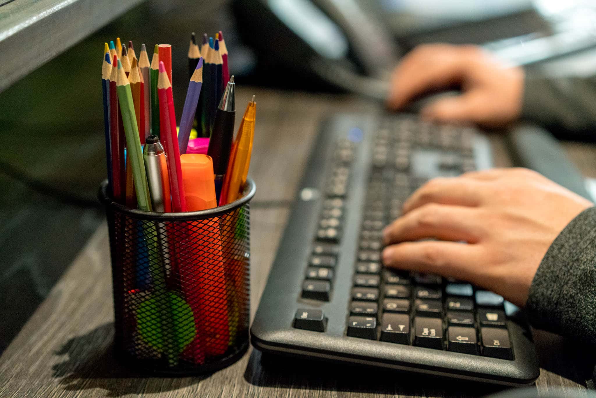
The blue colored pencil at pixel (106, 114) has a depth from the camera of 497 millimeters.
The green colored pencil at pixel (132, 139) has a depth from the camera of 481 millimeters.
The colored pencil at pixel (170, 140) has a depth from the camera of 488 millimeters.
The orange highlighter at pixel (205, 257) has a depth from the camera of 517 millimeters.
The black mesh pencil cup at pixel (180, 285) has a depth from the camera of 519 millimeters.
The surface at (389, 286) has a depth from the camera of 600 millimeters.
